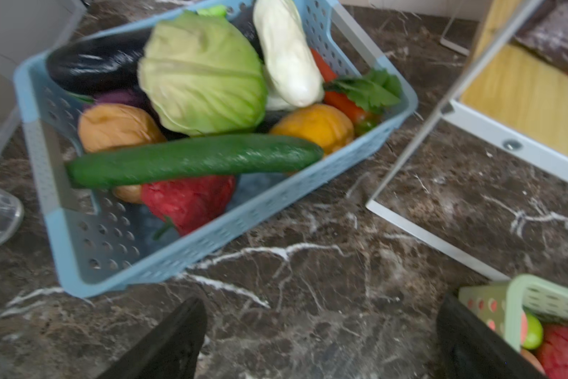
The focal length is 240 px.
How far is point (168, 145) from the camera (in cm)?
17.8
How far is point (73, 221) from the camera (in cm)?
16.7
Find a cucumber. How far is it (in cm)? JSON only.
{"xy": [194, 159], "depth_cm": 17.6}
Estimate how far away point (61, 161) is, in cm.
18.6
